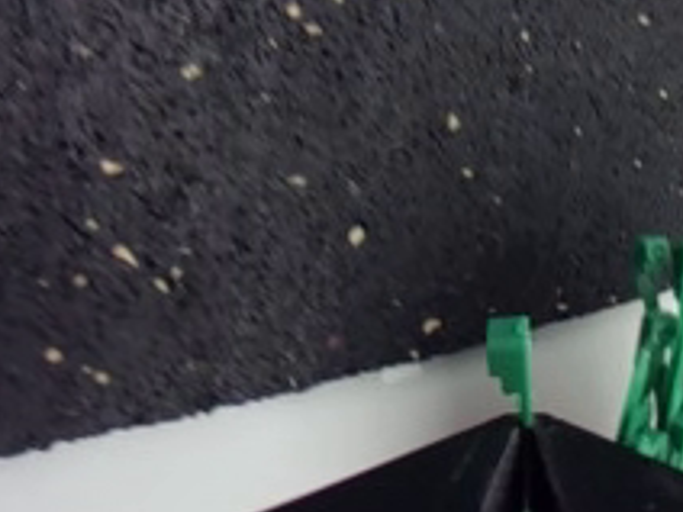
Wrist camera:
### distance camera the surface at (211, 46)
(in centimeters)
17.4 centimeters

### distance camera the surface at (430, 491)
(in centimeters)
7.1 centimeters

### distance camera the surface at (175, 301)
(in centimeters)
17.6 centimeters

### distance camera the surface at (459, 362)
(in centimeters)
23.8 centimeters

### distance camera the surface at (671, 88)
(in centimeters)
27.0 centimeters

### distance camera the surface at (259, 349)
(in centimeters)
18.8 centimeters

